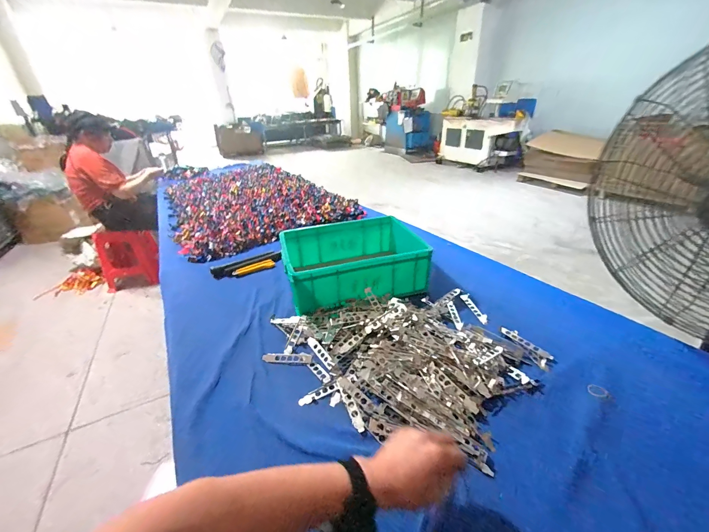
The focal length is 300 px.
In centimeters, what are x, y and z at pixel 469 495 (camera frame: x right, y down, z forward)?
(17.0, 33.8, 44.9)

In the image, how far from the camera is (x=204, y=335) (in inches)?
31.94

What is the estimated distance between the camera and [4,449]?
134.1cm

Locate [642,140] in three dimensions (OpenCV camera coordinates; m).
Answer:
(0.612, -0.268, 0.648)

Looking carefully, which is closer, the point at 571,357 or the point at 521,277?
the point at 571,357

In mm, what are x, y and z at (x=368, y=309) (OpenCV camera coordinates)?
(36, 112, 786)

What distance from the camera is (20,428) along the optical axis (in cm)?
139.1

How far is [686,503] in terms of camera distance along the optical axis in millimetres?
411

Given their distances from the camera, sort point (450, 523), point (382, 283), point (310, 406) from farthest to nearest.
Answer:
point (382, 283) > point (310, 406) > point (450, 523)

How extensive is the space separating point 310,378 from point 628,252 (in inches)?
31.23

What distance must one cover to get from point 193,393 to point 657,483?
79.4 centimetres

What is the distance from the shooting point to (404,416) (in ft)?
1.746

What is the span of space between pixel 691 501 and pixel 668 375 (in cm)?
29.7

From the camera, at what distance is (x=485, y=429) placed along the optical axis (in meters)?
0.529

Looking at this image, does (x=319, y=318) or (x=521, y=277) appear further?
(x=521, y=277)

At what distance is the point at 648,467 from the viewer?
461mm

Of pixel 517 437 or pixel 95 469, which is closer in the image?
pixel 517 437

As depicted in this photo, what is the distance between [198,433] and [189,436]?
16 millimetres

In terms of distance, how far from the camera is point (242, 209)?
1.703m

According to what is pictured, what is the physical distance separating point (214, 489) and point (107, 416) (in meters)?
1.703

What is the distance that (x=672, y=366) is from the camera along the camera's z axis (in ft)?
2.126

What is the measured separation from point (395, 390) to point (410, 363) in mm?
70

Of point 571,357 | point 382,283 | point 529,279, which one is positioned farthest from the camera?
point 529,279
